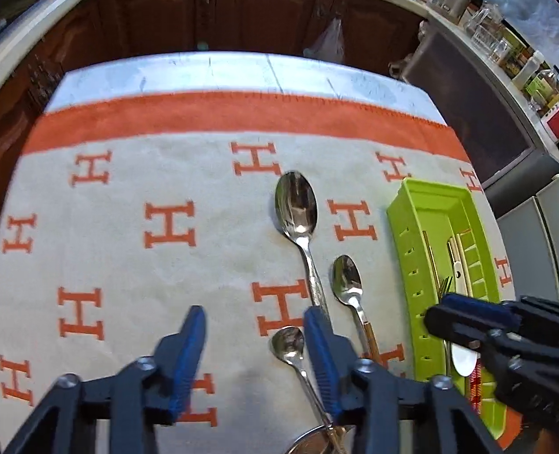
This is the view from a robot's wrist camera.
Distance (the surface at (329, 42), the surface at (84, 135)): 0.826 m
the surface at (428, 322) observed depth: 0.137 m
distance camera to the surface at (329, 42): 0.749 m
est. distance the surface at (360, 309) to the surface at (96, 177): 0.281 m
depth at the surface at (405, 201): 0.238 m
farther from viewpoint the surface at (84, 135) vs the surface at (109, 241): The surface at (84, 135)
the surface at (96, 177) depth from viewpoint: 0.223 m
